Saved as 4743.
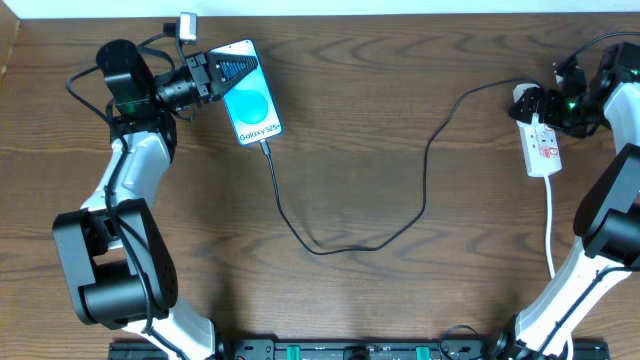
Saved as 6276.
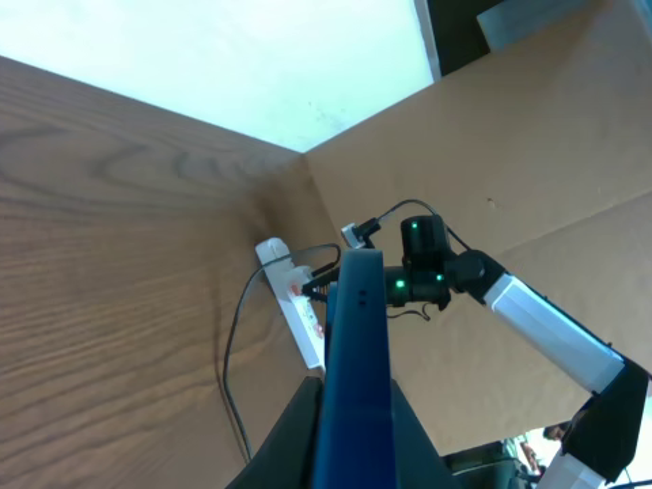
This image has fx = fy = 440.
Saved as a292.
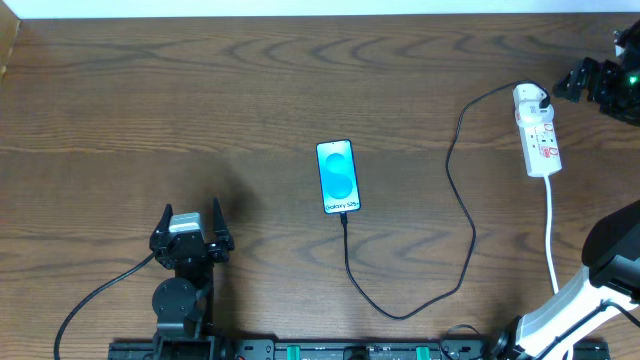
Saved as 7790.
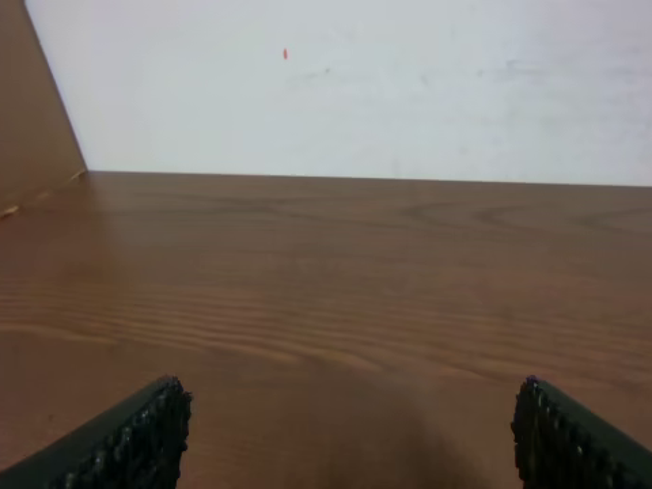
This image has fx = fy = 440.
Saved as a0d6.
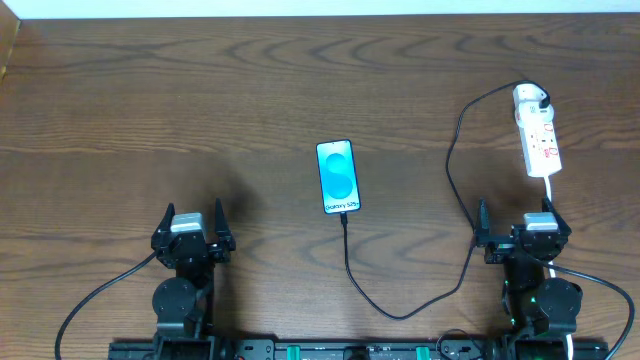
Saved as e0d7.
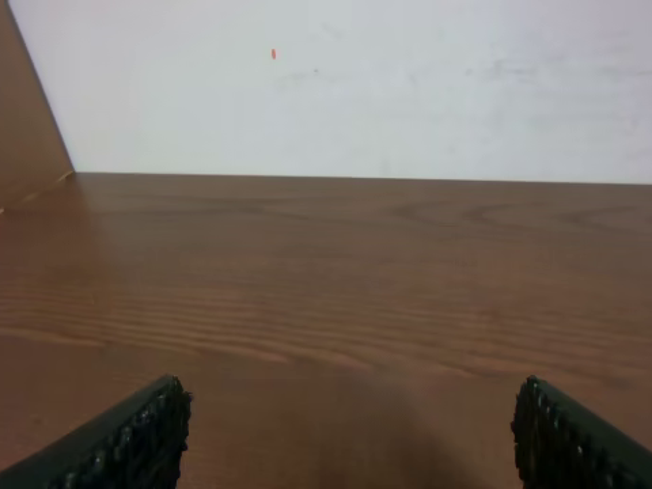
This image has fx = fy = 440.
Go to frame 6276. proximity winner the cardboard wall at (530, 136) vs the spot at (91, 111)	spot at (91, 111)
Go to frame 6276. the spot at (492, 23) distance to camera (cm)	238.4
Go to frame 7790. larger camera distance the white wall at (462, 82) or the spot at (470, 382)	white wall at (462, 82)
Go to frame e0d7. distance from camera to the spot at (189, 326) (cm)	37.6
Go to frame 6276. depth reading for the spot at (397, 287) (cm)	63.0
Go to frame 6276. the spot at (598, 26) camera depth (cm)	87.9
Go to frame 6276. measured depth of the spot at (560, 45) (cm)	90.6
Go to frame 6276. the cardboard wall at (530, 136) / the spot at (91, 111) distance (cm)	83.9
